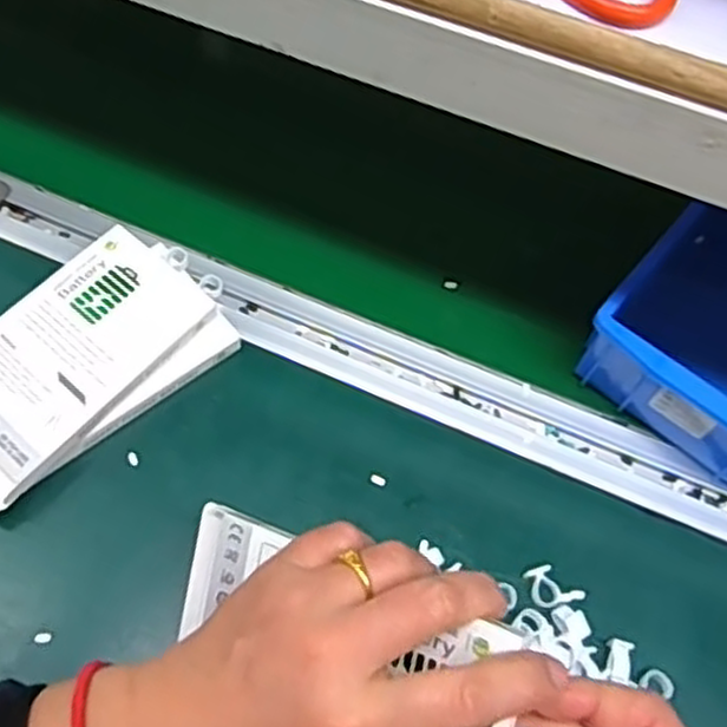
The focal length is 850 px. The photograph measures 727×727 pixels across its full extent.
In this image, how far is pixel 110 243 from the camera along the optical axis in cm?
45.1

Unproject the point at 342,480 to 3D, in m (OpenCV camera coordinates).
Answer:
(-0.011, 0.059, 0.435)

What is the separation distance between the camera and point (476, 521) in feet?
1.41

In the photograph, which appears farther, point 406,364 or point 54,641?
point 406,364

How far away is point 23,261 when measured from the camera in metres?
0.49

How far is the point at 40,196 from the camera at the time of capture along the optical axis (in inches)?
19.58

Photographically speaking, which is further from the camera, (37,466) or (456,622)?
(37,466)

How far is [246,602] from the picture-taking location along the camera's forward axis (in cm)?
30.7

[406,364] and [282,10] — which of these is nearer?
[282,10]

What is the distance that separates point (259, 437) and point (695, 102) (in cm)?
25.7

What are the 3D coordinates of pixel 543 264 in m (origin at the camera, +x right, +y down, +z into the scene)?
(0.157, -0.087, 0.758)

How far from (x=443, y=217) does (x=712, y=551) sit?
1.409 feet

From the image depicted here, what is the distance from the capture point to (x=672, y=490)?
0.46 metres

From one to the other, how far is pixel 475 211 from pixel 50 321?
0.45 metres

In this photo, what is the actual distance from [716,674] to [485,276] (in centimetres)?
43.2

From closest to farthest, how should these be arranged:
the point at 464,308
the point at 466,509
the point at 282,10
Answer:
the point at 282,10
the point at 466,509
the point at 464,308

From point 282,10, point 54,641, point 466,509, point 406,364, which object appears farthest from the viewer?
point 406,364

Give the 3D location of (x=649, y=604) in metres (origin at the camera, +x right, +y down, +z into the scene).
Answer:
(0.136, 0.115, 0.427)

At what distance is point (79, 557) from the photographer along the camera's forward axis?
15.94 inches

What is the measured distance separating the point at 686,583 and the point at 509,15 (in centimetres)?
29.0

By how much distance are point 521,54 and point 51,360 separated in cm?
26.6

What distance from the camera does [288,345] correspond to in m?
0.47

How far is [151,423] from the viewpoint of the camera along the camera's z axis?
43.4cm
